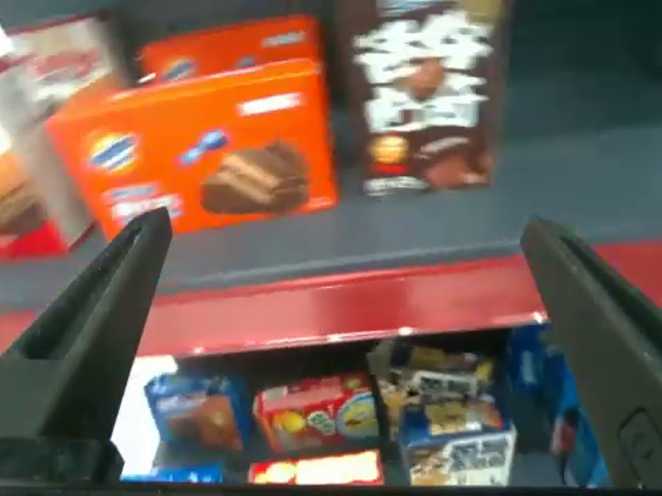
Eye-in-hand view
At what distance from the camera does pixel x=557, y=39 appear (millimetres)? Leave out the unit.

485

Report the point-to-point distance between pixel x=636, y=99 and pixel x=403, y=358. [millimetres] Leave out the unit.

359

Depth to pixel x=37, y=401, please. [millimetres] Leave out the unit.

67

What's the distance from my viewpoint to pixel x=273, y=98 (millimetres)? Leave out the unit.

322

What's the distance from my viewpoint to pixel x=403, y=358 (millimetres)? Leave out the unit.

559

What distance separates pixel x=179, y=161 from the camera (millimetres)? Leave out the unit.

358

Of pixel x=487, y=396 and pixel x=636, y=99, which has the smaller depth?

pixel x=636, y=99

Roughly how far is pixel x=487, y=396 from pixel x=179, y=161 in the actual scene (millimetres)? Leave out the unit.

410

